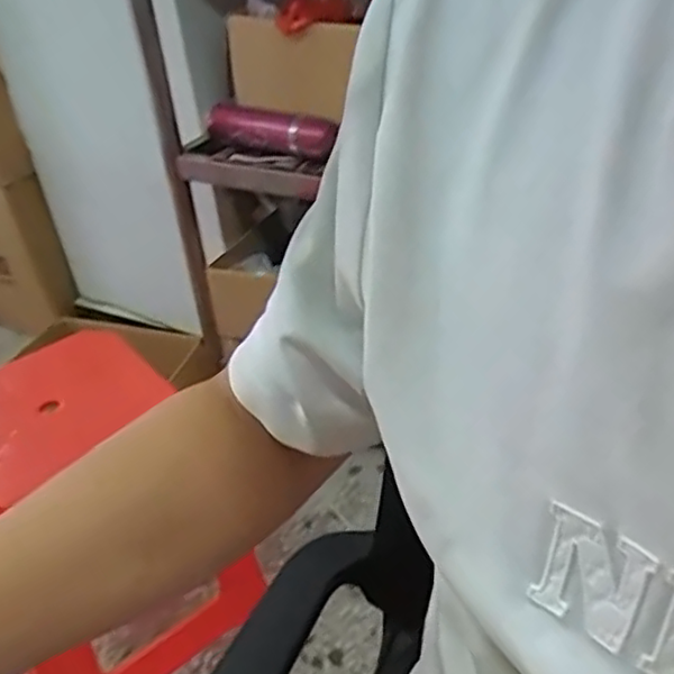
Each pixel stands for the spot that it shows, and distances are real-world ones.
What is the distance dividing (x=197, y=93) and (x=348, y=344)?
112.6cm

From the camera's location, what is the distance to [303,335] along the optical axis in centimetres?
29.8

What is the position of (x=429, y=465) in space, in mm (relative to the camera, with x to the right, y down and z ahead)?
(31, 43, 236)

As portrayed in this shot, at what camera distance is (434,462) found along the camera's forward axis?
0.769ft

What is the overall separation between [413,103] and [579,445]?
0.393ft

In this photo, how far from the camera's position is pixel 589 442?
0.632 ft

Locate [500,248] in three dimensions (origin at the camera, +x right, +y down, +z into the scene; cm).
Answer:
(4.8, -2.6, 20.6)

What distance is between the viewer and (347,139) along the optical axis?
0.802 feet

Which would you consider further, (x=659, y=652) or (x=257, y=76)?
(x=257, y=76)

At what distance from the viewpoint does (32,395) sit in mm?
916

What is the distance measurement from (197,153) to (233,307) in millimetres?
275

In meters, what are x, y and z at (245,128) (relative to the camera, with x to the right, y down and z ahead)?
(-0.149, -0.340, 1.148)

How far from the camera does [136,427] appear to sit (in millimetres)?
346

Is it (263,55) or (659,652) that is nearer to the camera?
(659,652)

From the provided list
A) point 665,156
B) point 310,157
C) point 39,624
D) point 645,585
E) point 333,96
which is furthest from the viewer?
point 333,96

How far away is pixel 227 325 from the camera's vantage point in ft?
4.187

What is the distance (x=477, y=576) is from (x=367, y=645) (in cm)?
95.7

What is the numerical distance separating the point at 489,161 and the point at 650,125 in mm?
49

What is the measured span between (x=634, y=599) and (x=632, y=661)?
0.020 meters

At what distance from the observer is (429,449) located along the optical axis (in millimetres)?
234

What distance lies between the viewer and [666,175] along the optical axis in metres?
0.168

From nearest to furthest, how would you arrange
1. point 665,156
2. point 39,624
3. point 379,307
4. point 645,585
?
1. point 665,156
2. point 645,585
3. point 379,307
4. point 39,624

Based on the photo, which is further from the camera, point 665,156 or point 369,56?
point 369,56
